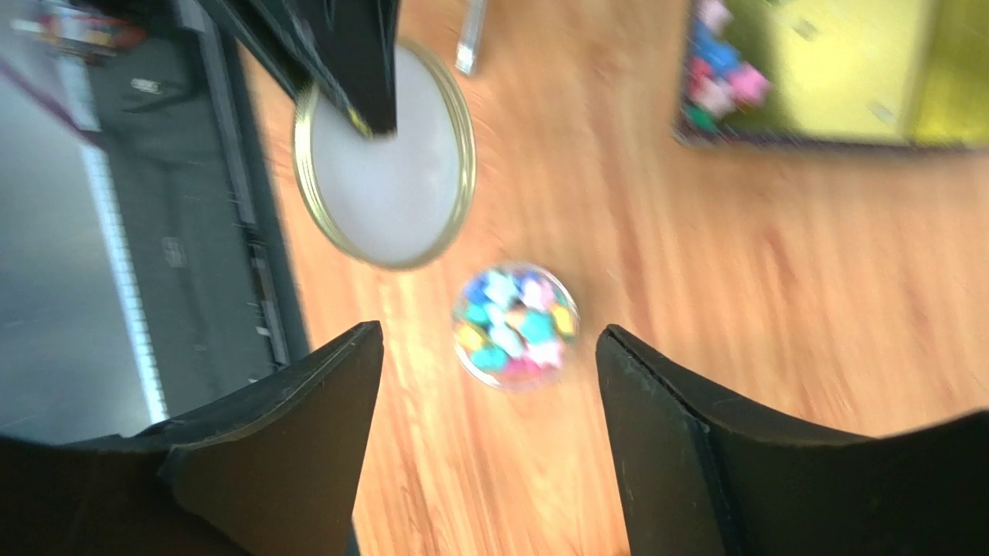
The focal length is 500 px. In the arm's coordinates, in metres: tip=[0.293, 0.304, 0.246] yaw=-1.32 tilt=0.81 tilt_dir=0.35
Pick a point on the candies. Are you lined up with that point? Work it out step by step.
Candies: pixel (514, 324)
Going straight down, the gripper lands at: (519, 282)
Error right in the image ~ -0.003 m
Error up in the image ~ -0.029 m
Image right, in the arm's axes = (cos(yaw), sin(yaw)) = (cos(-1.32), sin(-1.32)) = (0.248, -0.969)
Image up, in the arm's axes = (-sin(yaw), cos(yaw)) = (0.969, 0.248)
Move = error right * image right + error up * image up = -0.003 * (0.248, -0.969) + (-0.029) * (0.969, 0.248) = (-0.029, -0.004) m
New position = tip + move = (0.293, 0.304) + (-0.029, -0.004) = (0.264, 0.300) m
Distance to move = sqrt((-0.029)**2 + (-0.004)**2) = 0.029 m
Lined up (within 0.02 m)? 0.029 >= 0.02, so no
